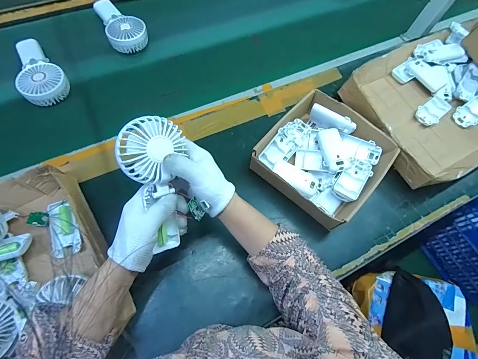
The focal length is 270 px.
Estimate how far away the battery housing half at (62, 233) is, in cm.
46.4
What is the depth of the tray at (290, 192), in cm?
54.4
